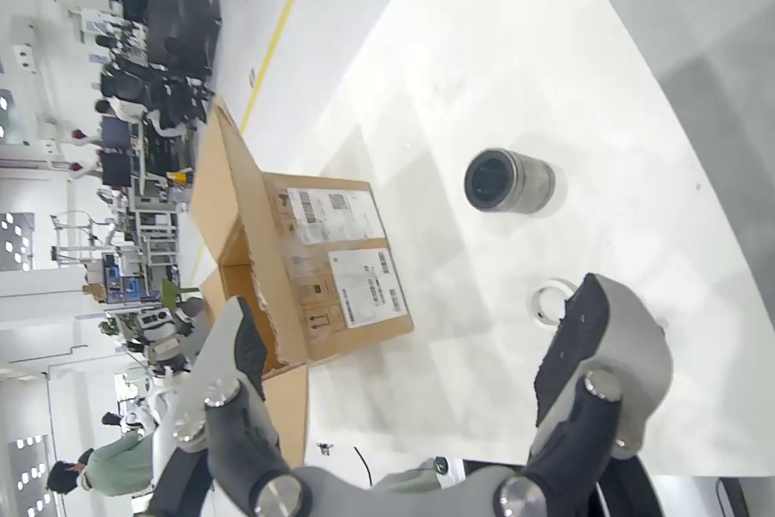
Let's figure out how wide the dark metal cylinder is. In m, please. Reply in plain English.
My estimate is 0.047 metres.
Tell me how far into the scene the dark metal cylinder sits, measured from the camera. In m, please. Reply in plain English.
It's about 0.246 metres away.
